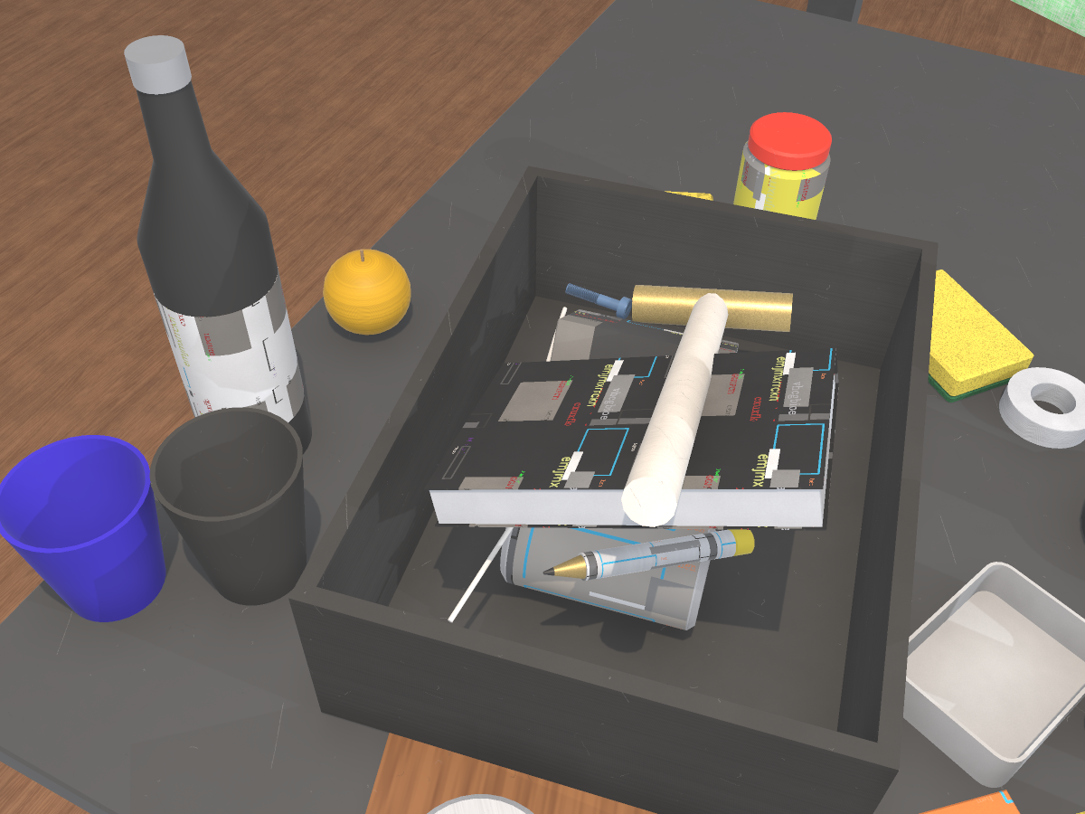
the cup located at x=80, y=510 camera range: 66.6 cm.
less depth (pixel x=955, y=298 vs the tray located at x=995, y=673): The tray located at x=995, y=673.
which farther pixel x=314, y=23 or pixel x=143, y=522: Pixel x=314, y=23.
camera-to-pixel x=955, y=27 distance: 279.5 cm.
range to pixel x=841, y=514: 71.8 cm.
